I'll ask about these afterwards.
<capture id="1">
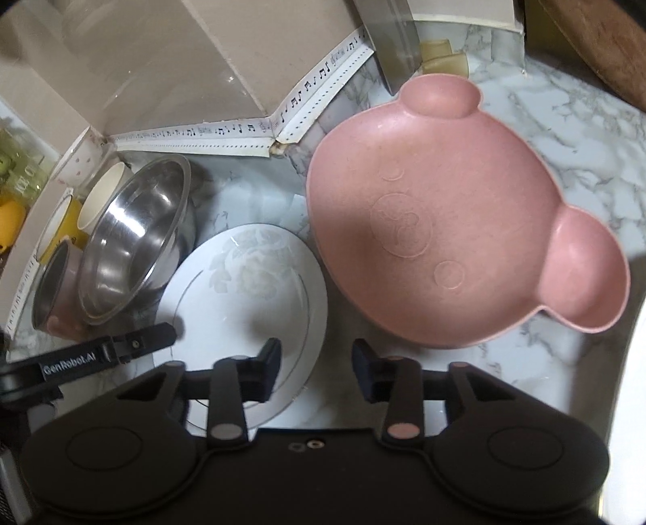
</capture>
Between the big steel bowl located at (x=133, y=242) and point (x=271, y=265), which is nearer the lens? point (x=271, y=265)
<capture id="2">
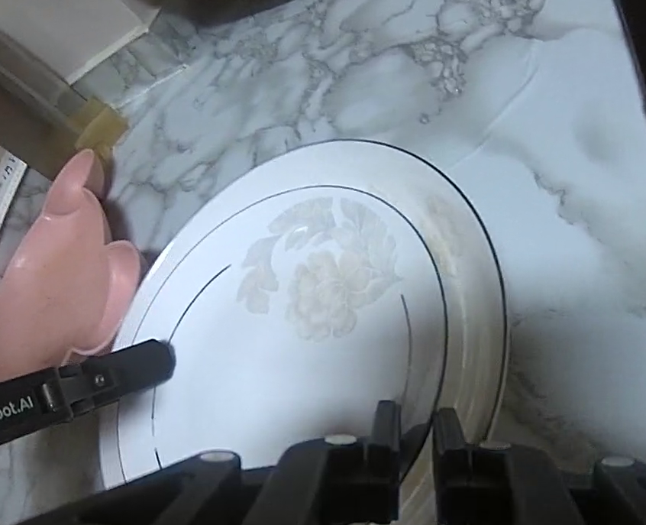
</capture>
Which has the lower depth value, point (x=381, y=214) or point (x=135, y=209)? point (x=381, y=214)
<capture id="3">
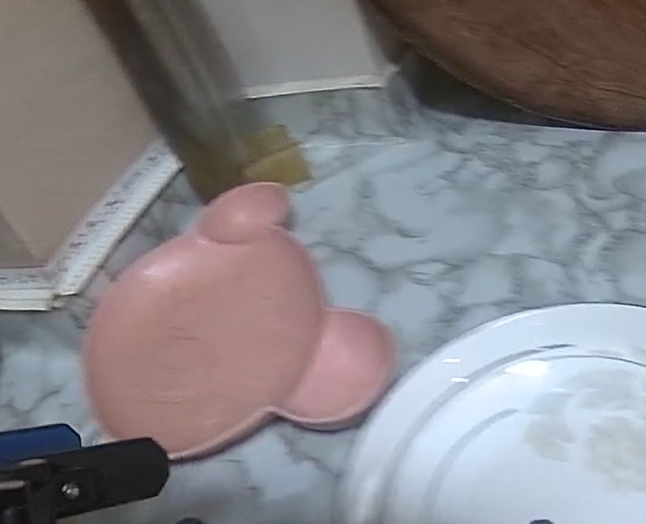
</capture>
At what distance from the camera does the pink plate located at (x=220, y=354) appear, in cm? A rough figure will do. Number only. 41
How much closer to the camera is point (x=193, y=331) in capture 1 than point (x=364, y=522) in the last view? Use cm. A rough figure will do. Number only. 4
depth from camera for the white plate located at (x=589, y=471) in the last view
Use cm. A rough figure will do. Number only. 26
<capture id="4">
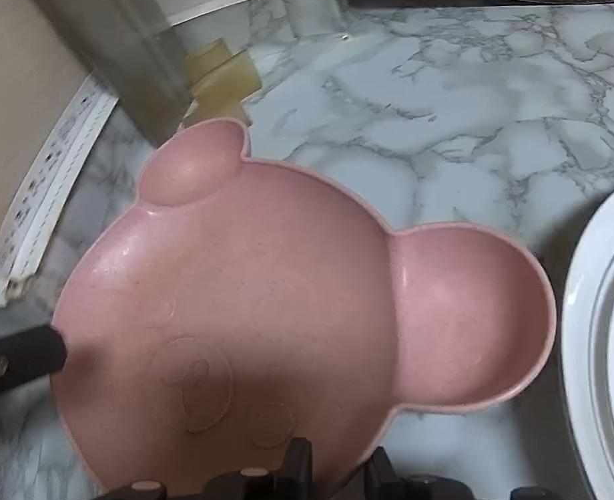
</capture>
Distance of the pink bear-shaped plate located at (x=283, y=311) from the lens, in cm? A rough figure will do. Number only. 18
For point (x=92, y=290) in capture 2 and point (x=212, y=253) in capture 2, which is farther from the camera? point (x=92, y=290) in capture 2
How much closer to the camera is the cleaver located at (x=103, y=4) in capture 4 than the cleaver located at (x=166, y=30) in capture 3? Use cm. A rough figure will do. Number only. 19
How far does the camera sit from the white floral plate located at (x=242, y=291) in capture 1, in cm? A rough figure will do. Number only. 22
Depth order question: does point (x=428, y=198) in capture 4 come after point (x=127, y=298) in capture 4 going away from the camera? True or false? True
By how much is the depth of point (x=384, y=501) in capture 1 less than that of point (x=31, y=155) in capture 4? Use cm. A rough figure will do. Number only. 22
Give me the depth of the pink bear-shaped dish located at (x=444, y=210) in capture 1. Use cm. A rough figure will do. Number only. 19
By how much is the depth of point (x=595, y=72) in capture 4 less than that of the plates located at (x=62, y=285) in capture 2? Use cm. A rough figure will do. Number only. 16
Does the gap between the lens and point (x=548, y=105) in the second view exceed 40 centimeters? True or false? False
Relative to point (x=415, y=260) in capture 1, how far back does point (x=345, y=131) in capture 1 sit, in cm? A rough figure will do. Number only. 4
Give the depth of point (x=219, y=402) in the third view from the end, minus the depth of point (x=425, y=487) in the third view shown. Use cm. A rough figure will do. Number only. -5
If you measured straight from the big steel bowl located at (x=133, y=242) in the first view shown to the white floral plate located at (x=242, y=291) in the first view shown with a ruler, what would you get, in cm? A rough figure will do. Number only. 19
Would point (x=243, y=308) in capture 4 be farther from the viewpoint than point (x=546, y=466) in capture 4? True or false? True
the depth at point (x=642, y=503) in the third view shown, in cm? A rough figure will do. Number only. 24
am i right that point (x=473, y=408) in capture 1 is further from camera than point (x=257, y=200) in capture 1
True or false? False
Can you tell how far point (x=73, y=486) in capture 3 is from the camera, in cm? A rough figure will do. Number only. 16
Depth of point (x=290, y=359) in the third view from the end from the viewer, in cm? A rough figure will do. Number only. 23
